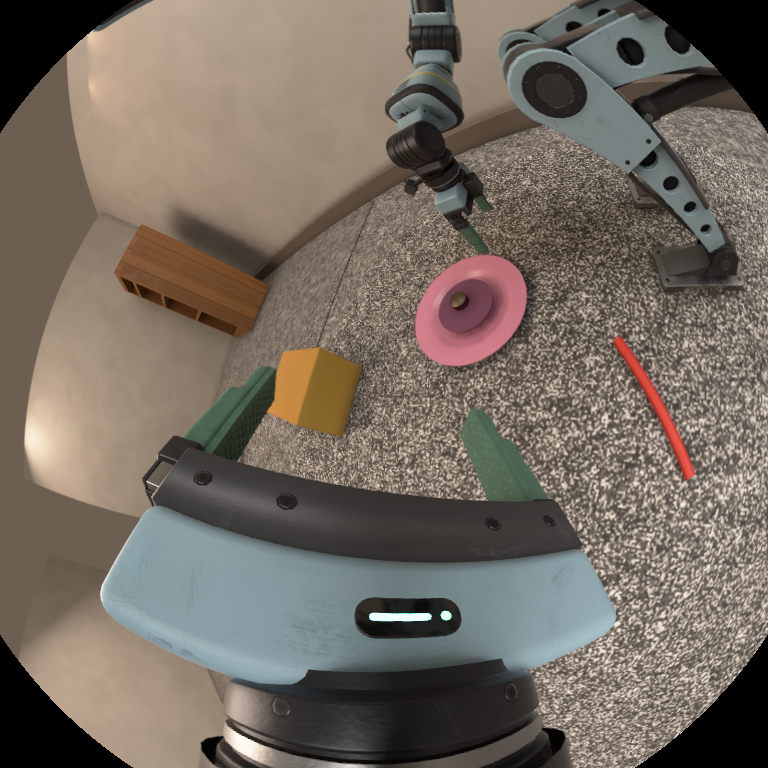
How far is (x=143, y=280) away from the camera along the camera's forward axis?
1415 millimetres

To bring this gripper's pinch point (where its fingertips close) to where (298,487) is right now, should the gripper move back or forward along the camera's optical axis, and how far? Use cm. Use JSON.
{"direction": "back", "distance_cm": 9.4}

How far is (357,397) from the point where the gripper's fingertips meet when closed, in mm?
659

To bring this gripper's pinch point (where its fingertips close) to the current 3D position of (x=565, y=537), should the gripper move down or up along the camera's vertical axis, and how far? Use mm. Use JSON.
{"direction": "down", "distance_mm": 32}

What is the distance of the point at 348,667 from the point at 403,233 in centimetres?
108.4

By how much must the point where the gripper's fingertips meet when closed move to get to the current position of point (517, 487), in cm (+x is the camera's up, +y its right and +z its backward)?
(-3.0, 5.9, 5.6)

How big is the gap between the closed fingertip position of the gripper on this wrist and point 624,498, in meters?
0.424

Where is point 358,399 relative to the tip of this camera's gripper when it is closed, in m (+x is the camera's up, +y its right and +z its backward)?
(-0.034, -0.068, -0.648)

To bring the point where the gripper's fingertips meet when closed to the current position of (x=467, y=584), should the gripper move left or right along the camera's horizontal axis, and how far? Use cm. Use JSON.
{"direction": "right", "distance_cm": 2.2}

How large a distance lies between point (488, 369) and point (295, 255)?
190.3cm

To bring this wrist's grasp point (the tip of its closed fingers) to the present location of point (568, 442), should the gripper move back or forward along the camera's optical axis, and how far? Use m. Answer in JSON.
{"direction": "forward", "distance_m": 0.227}

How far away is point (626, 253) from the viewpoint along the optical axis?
13.96 inches

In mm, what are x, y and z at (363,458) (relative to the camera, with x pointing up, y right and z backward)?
(-197, -54, -710)

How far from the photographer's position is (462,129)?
2.373 feet

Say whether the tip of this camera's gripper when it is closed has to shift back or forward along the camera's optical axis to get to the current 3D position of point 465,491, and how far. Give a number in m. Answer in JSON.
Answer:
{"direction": "forward", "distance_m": 0.333}

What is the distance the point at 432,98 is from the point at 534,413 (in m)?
0.551

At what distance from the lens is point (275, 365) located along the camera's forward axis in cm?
137.6

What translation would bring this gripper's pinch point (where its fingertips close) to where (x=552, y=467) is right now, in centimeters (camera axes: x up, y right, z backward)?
(-12.7, 28.5, -23.3)

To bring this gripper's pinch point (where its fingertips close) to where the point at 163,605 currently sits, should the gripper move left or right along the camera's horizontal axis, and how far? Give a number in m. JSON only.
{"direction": "left", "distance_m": 0.029}

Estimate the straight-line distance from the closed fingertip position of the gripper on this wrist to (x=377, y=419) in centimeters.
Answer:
57.2
